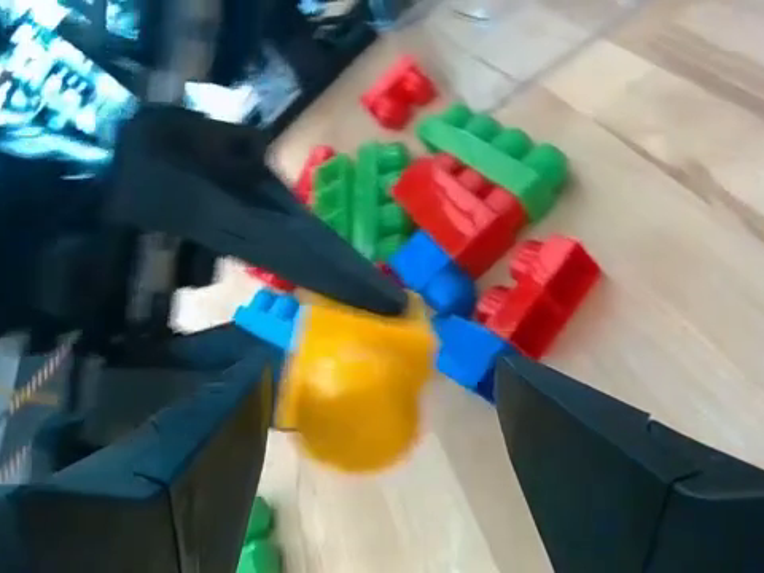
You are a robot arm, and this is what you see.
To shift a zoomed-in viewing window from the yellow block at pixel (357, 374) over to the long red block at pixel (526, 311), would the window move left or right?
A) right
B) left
A
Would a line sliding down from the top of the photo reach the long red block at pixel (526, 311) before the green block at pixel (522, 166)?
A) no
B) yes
A
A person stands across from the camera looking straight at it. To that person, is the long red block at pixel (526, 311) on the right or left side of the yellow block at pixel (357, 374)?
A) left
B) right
A
